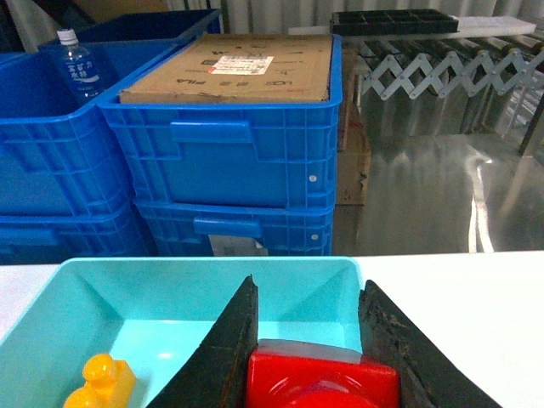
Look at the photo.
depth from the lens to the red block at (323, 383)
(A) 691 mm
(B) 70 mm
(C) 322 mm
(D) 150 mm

(B) 70 mm

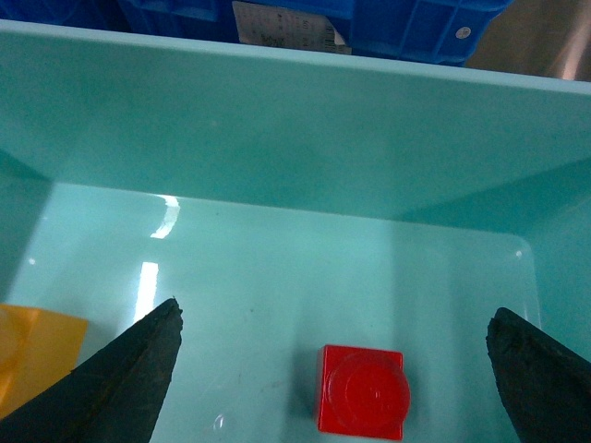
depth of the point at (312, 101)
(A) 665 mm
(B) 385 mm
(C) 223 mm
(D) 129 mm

(D) 129 mm

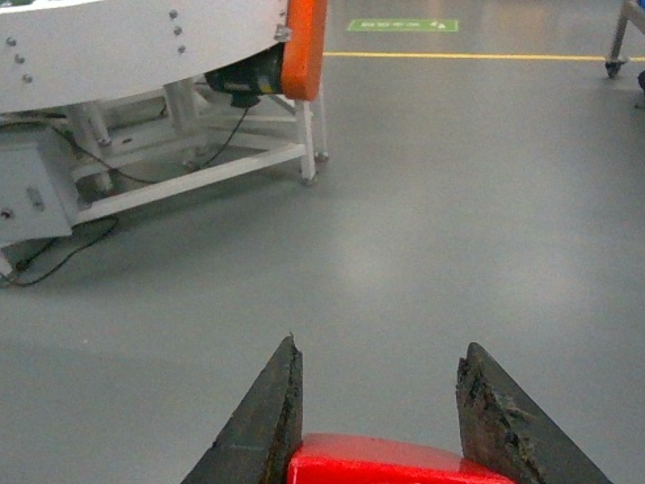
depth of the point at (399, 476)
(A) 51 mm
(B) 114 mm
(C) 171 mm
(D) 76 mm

(D) 76 mm

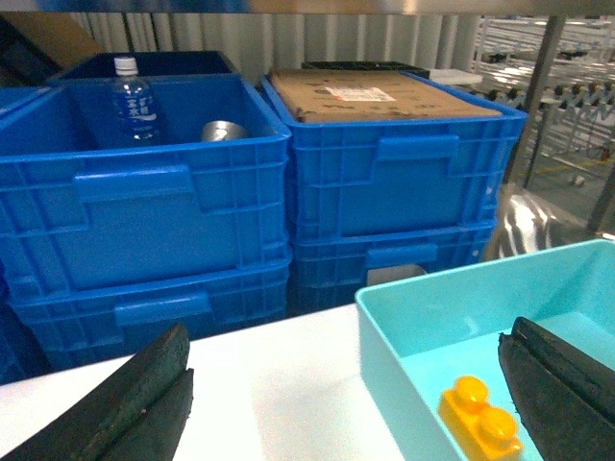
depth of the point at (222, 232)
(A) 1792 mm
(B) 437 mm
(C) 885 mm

(B) 437 mm

